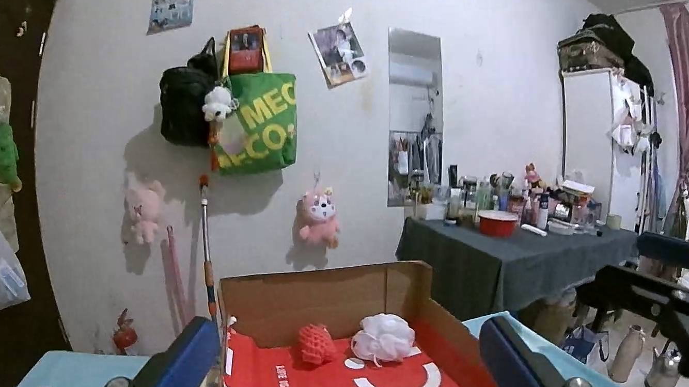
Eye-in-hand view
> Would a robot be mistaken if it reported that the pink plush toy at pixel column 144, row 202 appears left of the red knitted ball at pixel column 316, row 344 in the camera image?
No
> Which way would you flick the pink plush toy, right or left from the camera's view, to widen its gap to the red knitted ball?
Left
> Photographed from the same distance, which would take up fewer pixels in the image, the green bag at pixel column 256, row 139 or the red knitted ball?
The red knitted ball
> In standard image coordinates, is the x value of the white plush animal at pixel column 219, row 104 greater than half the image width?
No
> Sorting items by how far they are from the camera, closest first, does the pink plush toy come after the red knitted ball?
Yes
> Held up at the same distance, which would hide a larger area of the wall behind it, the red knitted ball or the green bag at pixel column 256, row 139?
The green bag
